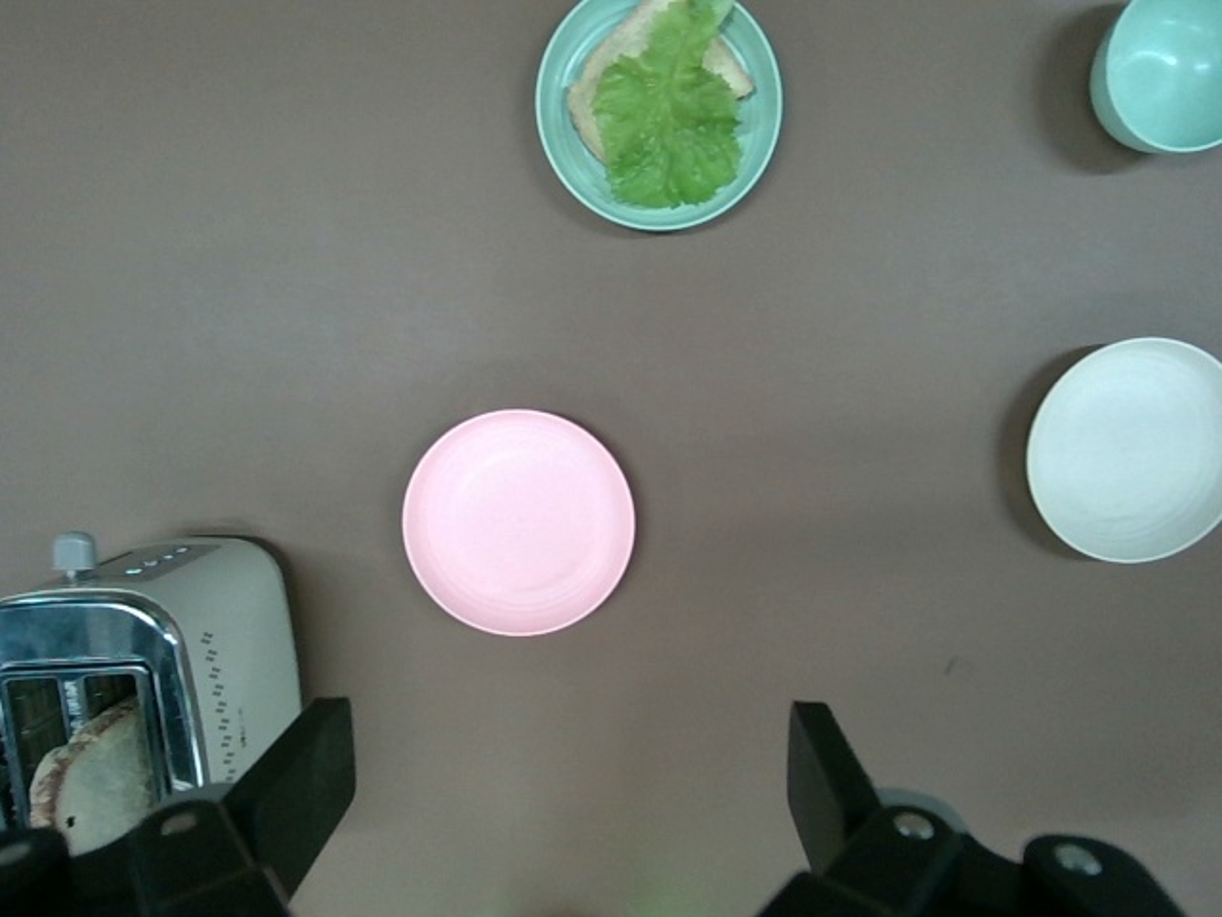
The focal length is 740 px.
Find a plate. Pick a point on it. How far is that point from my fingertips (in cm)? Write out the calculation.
Where the fingertips would meet: pixel (570, 746), depth ~ 16.4 cm
Plate: pixel (520, 524), depth ~ 65.6 cm
Forward = object depth - fingertip depth = 65.6 - 16.4 = 49.2 cm
Right of the fingertips ~ -7.5 cm
Down from the fingertips ~ -1.1 cm
Distance = sqrt(forward**2 + right**2 + down**2) = sqrt(49.2**2 + (-7.5)**2 + (-1.1)**2) = 49.8 cm
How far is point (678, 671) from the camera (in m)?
0.685
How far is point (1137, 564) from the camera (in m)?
0.678
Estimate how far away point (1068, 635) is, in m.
0.687
